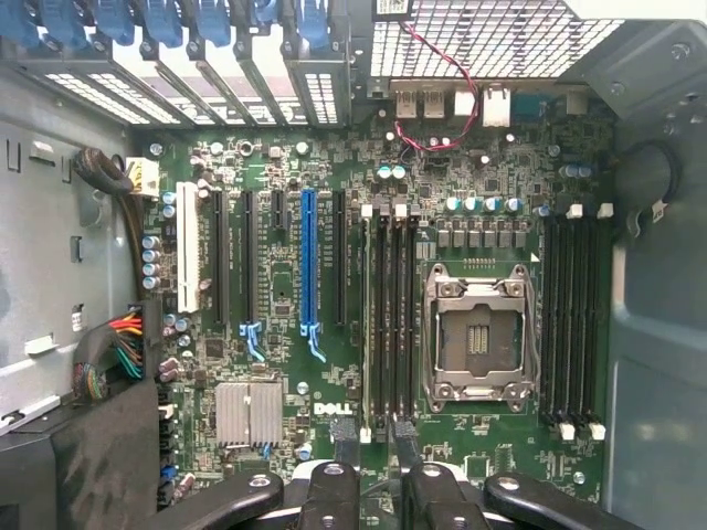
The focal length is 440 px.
depth of the ram at [368, 321] (centimeters): 28.8
the blue strip at [307, 260] depth (from camera) (centimeters): 29.5
camera-to-point [130, 293] distance (centimeters): 30.2
point [198, 234] depth value (centimeters): 30.4
measured distance the blue strip at [307, 260] to point [506, 172] (centimeters): 15.0
point [150, 269] camera range (centimeters): 29.7
camera depth of point [506, 172] (centimeters): 30.0
depth at point [634, 139] (centimeters): 27.5
